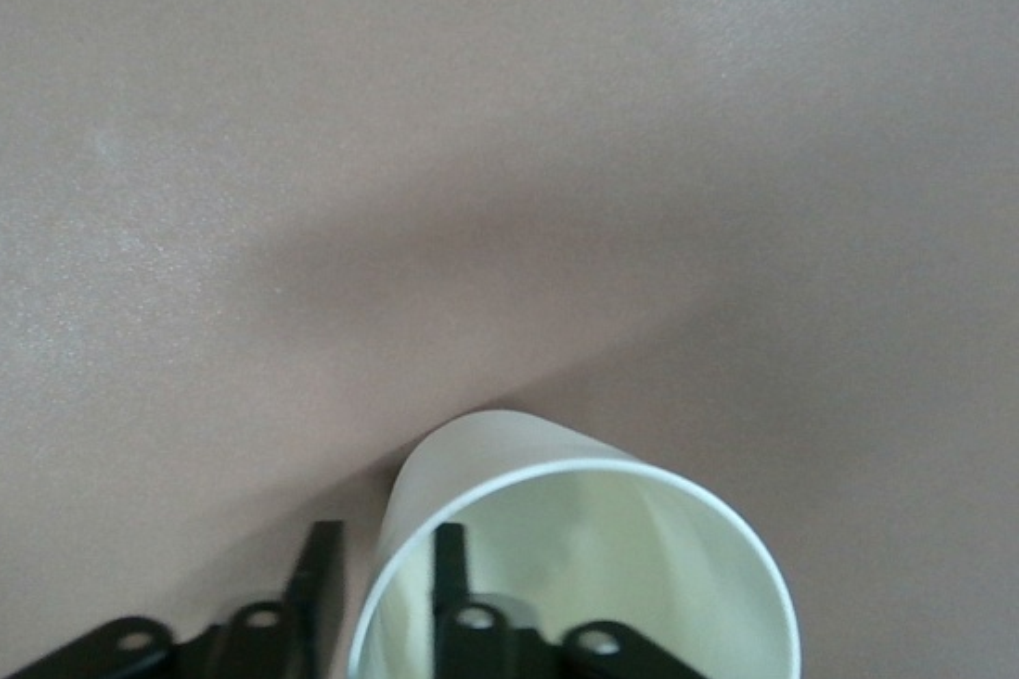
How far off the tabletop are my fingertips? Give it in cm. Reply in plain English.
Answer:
The tool tip's height over the tabletop is 3.5 cm.
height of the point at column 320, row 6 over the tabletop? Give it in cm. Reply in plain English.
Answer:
Measured up from the tabletop, the point at column 320, row 6 is at 0.0 cm.
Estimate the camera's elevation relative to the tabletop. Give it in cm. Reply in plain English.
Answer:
The camera is 19.3 cm above the tabletop.
